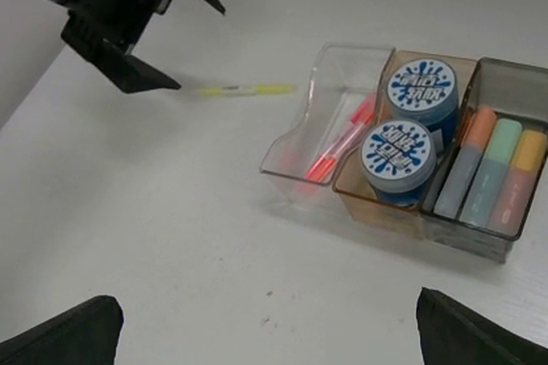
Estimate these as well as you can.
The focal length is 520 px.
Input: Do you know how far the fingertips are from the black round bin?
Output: I'd need a view that shows the black round bin, and this one doesn't.
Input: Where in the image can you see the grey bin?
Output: x=547, y=78
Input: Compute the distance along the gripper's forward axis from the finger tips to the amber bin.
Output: 22.6cm
